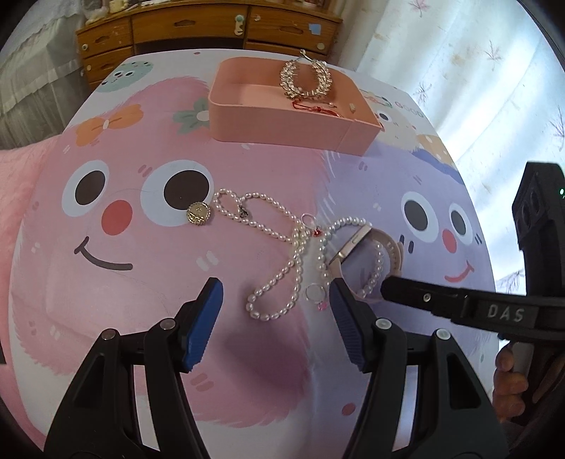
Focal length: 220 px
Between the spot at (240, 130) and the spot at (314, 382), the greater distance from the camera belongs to the spot at (240, 130).
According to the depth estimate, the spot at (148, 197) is 17 centimetres from the camera.
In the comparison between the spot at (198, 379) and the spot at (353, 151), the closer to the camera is the spot at (198, 379).
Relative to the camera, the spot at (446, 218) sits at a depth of 23 centimetres.
